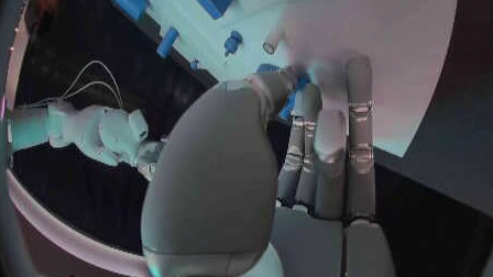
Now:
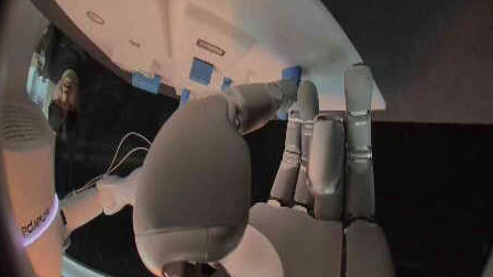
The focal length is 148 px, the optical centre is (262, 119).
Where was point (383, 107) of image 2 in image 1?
[400, 154]
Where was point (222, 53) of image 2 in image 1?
out of view
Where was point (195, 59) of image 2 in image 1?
out of view
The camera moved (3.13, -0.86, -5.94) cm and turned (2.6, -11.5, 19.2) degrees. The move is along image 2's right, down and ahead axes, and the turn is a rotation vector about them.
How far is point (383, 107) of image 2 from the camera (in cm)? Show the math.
Match in image 1: (400, 154)
Lens distortion: too large to triangulate
Depth ≈ 15.0 cm
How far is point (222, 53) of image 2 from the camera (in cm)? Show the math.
Match in image 1: out of view, so can't triangulate
Depth ≈ 12.0 cm
